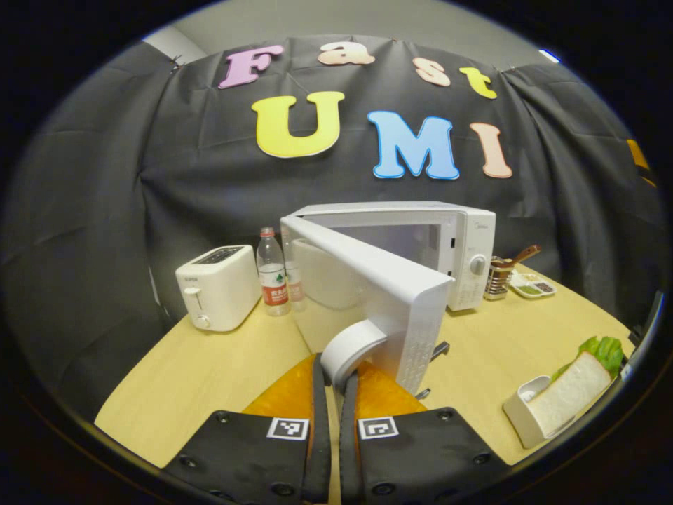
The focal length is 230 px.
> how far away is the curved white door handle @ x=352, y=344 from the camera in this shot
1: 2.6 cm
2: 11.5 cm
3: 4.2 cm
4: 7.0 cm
2
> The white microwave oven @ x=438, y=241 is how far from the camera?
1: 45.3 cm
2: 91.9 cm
1
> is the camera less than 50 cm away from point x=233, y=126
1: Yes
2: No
2
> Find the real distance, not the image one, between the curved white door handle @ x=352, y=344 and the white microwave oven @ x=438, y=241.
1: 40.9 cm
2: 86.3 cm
1
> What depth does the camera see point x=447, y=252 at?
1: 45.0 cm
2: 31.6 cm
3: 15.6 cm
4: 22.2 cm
1
